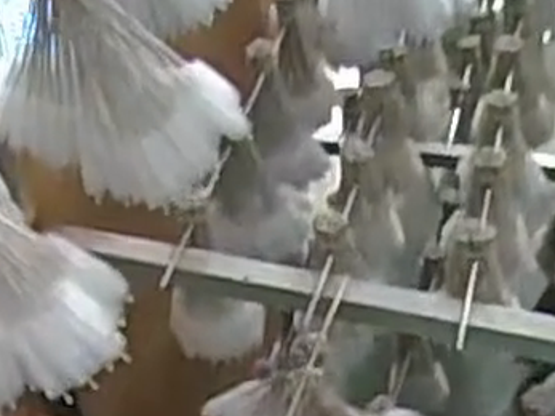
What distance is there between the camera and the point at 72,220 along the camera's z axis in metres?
1.132

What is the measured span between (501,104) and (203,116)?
17.82 inches

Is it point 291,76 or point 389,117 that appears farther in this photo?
point 291,76

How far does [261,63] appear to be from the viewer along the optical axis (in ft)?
4.223

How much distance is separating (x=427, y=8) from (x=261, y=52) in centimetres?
39.9

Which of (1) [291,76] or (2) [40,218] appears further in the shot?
(1) [291,76]

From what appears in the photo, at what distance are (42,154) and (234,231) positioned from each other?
39.5 cm

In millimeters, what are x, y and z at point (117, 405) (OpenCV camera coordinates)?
(-197, 244, 1404)

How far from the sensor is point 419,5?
90.3 cm

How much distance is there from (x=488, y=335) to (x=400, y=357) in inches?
17.52

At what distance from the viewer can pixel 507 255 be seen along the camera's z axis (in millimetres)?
1181

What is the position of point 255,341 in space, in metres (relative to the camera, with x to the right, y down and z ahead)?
(-0.024, 0.141, 1.205)

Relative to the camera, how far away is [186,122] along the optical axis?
835 millimetres

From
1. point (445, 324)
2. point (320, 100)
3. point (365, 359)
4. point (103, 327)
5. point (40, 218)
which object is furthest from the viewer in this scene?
point (365, 359)

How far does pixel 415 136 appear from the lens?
133.5 cm

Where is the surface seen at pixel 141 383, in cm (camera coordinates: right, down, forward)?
(-16.9, 21.7, 141.3)

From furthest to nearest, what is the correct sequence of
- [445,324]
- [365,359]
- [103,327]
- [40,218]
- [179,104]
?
[365,359] > [40,218] > [445,324] > [179,104] > [103,327]

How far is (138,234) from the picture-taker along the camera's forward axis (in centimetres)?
114.6

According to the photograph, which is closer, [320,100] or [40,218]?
[40,218]

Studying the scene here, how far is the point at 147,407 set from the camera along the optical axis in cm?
142.0

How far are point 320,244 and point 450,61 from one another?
831 millimetres

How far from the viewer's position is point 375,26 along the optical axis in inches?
35.97

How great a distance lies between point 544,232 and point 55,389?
1.126m
